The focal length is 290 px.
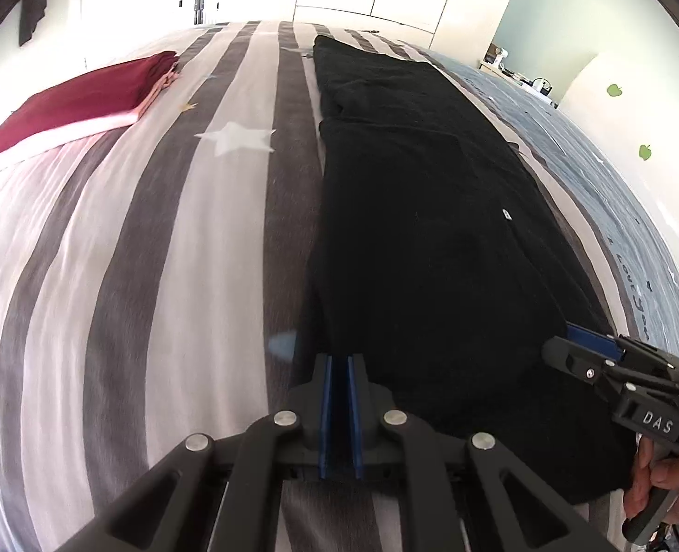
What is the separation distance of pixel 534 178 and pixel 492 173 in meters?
0.11

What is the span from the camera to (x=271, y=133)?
0.701 feet

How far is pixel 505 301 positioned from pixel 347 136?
0.517ft

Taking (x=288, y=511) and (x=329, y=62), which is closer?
(x=288, y=511)

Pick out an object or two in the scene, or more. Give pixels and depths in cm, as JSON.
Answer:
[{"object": "striped bedspread", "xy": [170, 271], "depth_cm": 13.0}]

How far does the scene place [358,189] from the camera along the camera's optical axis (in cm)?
16.7

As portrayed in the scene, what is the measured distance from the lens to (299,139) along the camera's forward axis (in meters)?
0.21

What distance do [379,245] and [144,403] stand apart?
14.0 centimetres

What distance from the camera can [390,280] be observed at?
0.14m

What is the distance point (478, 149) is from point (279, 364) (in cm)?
28.2

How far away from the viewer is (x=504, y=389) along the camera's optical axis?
0.407ft

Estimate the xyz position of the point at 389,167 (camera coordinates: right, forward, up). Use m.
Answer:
(0.034, 0.184, 0.075)

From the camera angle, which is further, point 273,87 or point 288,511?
point 273,87

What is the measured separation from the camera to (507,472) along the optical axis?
0.158ft

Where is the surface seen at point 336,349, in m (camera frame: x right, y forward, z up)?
(-0.001, 0.119, -0.031)

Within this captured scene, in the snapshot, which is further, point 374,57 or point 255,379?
point 374,57

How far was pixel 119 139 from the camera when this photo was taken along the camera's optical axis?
184 mm

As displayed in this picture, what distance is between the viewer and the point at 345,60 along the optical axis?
0.35 metres
